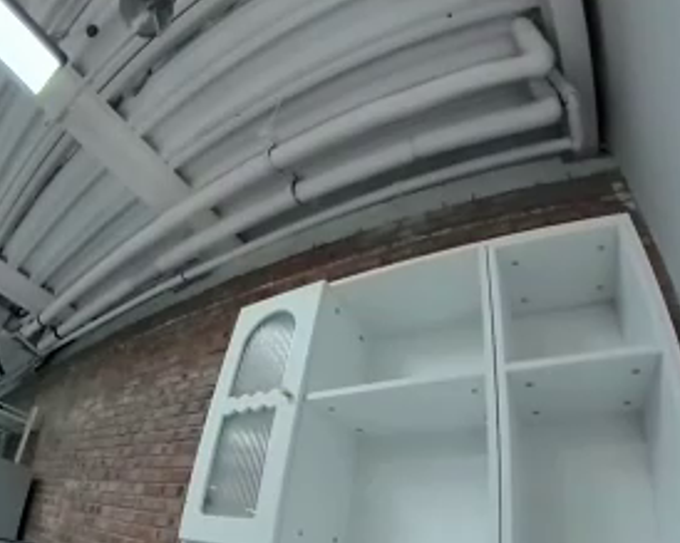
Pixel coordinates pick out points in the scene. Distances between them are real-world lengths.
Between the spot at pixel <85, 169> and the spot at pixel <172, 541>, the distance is 2.11 m.
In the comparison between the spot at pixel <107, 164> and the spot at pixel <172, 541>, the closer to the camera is the spot at pixel <172, 541>.
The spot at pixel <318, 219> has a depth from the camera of 1.66 m.
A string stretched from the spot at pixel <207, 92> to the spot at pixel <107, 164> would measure 0.64 m.
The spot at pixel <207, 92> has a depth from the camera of 1.78 m.
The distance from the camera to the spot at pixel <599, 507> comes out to 0.50 m.
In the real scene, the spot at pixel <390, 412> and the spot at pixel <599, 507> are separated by 0.48 m, point to point.
